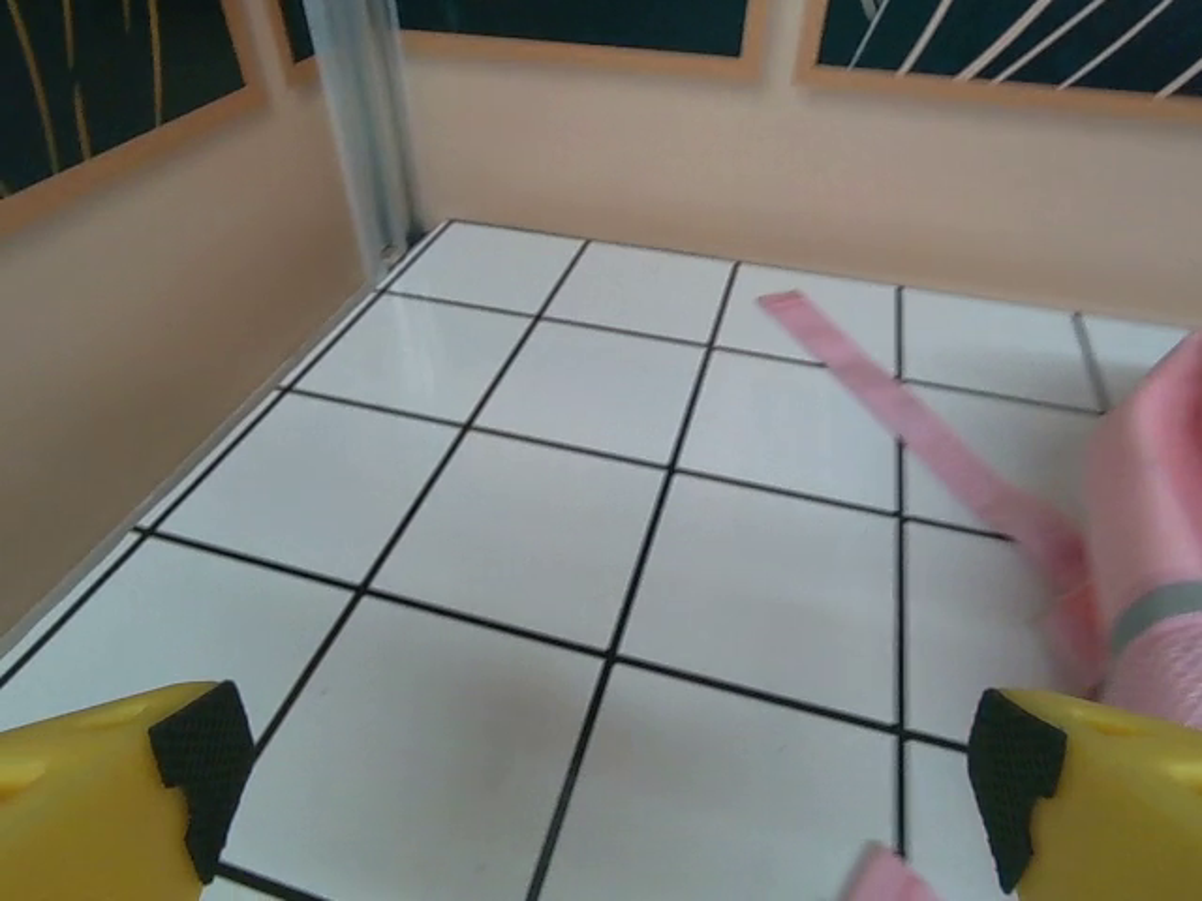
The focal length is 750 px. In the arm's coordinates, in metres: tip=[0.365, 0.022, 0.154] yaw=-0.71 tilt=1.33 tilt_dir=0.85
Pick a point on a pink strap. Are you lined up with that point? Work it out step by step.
Pink strap: at (902, 415)
Where the gripper would land, going straight down: below the picture
Error right in the picture ≈ 0.150 m
Error up in the picture ≈ 0.243 m
Picture right, in the arm's axes = (cos(yaw), sin(yaw)) = (cos(-0.71), sin(-0.71)) = (0.758, -0.652)
Picture up, in the arm's axes = (-sin(yaw), cos(yaw)) = (0.652, 0.758)
Move = error right × picture right + error up × picture up = 0.150 × (0.758, -0.652) + 0.243 × (0.652, 0.758) = (0.272, 0.086) m
Goal = tip + move = (0.365, 0.022) + (0.272, 0.086) = (0.637, 0.108) m
Length of the move = √(0.272² + 0.086²) = 0.285 m
Lined up (within 0.02 m)? 0.285 ≥ 0.02, so no
